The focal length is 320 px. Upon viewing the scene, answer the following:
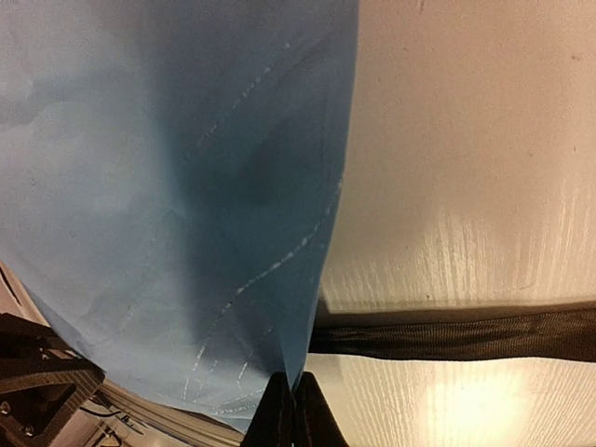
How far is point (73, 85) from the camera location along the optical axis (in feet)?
0.307

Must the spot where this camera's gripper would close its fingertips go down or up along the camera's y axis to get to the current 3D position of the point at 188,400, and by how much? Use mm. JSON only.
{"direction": "down", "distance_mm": 40}

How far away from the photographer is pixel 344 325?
127mm

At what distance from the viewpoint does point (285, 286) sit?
10.6 centimetres

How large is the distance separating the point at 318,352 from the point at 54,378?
0.441 ft

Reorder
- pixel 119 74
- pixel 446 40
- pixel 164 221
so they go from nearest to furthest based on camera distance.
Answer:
pixel 446 40, pixel 119 74, pixel 164 221

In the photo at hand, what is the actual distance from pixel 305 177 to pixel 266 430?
0.071 m

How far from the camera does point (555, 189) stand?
7.1 cm

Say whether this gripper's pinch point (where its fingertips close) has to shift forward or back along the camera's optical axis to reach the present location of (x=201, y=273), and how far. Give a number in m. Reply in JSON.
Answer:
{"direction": "forward", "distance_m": 0.022}

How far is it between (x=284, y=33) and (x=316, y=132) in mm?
29

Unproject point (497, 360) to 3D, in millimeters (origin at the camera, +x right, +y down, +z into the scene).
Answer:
(86, 57, 106)

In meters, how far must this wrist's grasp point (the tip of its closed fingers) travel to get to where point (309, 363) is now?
0.058

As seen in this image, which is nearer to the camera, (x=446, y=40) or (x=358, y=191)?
(x=446, y=40)

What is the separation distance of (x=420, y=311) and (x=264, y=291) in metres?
0.058

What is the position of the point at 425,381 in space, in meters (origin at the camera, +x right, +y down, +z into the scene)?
(0.061, 0.072, 0.126)

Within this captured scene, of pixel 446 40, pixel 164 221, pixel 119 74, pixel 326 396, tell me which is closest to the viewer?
pixel 446 40

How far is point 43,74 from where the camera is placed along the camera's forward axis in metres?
0.093

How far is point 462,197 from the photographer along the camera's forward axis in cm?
8.5

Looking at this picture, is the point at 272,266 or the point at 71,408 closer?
the point at 272,266

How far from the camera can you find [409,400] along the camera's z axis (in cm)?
13.7

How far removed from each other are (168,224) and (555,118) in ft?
0.426

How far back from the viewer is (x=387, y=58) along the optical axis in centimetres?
7.5

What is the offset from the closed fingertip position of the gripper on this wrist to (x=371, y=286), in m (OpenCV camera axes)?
(0.027, -0.029, 0.019)

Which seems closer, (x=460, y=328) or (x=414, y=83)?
(x=414, y=83)

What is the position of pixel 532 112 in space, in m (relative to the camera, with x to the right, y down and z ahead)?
(0.064, -0.030, 0.065)

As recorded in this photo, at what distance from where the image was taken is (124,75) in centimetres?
8.9

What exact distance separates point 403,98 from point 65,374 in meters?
0.185
